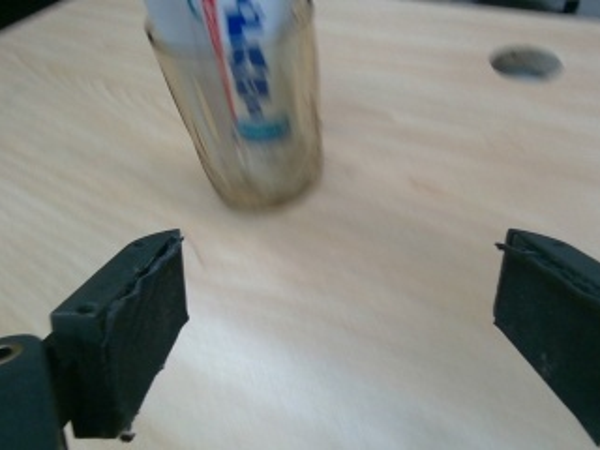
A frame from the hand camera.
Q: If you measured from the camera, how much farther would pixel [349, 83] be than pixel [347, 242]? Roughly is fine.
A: 10 cm.
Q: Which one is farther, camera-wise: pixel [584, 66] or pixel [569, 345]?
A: Pixel [584, 66].
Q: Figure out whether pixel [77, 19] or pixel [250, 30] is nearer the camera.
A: Pixel [250, 30].
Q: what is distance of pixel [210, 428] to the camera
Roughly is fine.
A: 17 cm.
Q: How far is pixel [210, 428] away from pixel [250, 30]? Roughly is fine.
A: 17 cm.
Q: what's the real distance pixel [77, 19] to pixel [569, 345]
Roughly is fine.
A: 59 cm.
